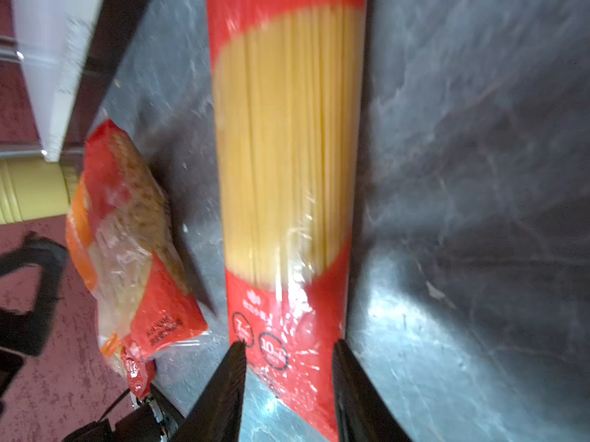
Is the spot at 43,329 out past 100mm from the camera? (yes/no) yes
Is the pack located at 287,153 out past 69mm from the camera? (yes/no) yes
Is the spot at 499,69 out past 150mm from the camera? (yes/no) no
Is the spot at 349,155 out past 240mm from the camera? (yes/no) no
